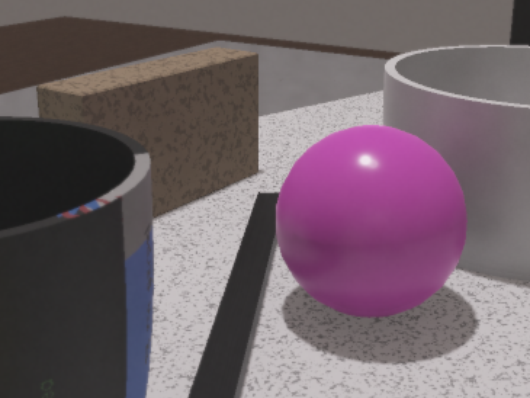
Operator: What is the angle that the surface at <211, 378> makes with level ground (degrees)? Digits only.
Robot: 0
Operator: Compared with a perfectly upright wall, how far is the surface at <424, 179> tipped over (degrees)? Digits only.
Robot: 40
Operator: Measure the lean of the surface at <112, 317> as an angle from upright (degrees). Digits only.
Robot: 2
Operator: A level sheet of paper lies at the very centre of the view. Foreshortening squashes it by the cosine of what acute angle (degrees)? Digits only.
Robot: 70
